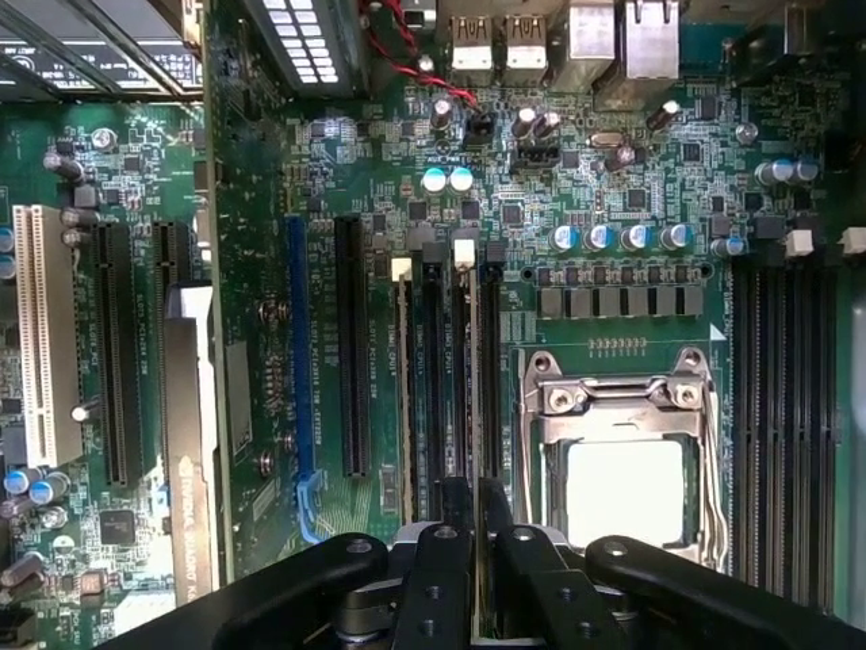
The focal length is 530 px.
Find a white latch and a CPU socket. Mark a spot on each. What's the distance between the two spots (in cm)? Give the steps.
White latch: pixel (464, 251), depth: about 17.3 cm
CPU socket: pixel (624, 474), depth: about 19.0 cm
Offset in the image plane: about 9.7 cm
Depth offset = 19.0 - 17.3 = 1.7 cm
Total distance = sqrt(offset in the image plane^2 + depth offset^2) = sqrt(9.7^2 + 1.7^2) = 9.8 cm
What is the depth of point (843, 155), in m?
0.20
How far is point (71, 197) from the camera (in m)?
0.18
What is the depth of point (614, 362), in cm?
19.4
